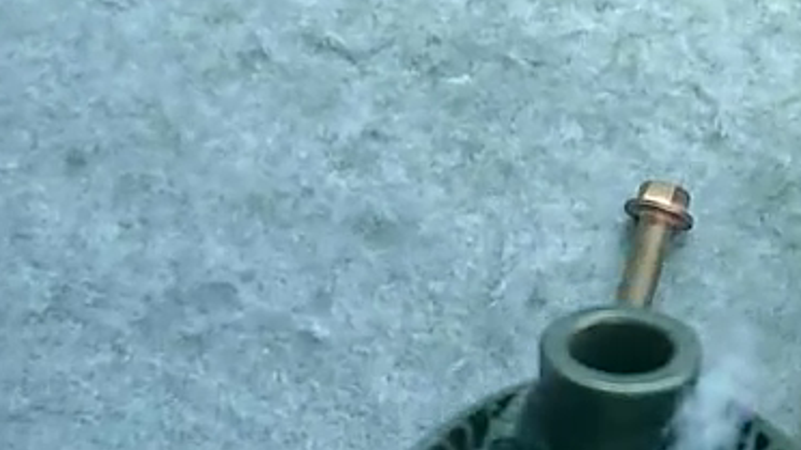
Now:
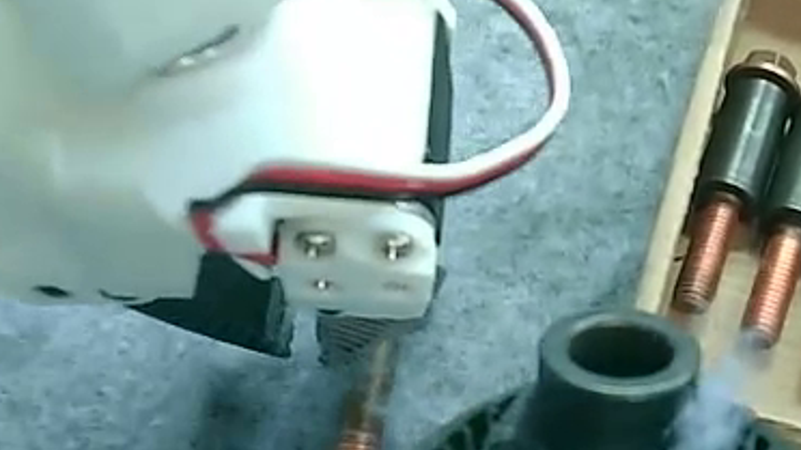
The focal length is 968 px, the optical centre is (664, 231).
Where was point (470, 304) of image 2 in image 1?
[724, 248]
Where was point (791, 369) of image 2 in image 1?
out of view
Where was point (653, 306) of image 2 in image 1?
out of view
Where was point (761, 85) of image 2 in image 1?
out of view
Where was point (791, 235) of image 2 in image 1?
out of view
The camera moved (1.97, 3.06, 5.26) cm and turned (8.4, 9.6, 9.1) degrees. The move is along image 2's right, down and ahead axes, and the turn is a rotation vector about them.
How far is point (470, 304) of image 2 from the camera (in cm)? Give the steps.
Match in image 1: (724, 248)
Lens distortion: small
With the camera's turn undone = (724, 248) rotated by (-8.4, -9.6, -9.1) degrees = (575, 394)
Shift in x = 575 - 470 = 105 px
Pixels from centre = 575 - 664 = -89 px
Depth = (focal length · move right - pixels from centre · move ahead) / shift = (968 · 1.97 - (-89) · 5.26) / 105 = (1906.96 - (-468.14)) / 105 = 2375.1 / 105 = 22.6 cm
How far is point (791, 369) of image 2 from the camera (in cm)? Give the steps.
Match in image 1: out of view, so can't triangulate
Estimated depth ≈ 23.3 cm
